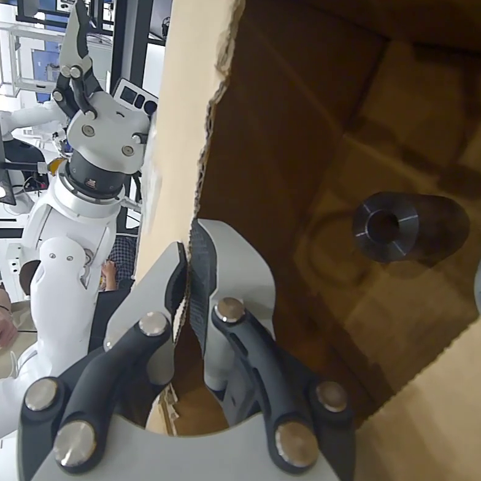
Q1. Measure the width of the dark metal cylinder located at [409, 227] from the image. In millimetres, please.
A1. 36mm.

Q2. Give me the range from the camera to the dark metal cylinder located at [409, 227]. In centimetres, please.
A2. 14.6cm.

